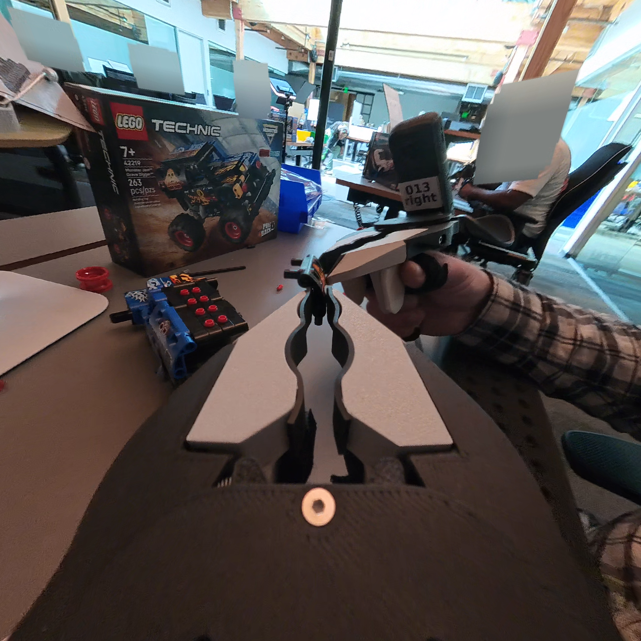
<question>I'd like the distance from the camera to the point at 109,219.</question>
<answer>331 millimeters.</answer>
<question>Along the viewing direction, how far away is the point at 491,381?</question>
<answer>265 millimeters.</answer>
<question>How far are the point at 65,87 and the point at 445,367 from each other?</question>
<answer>474 millimeters.</answer>
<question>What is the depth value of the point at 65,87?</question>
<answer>266 millimeters.</answer>
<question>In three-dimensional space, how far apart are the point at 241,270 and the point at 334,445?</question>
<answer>298 millimeters.</answer>
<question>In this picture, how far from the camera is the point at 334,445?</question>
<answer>209 millimeters.</answer>
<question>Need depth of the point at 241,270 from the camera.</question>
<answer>411 millimeters.</answer>
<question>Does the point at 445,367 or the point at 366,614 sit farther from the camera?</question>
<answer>The point at 445,367.</answer>
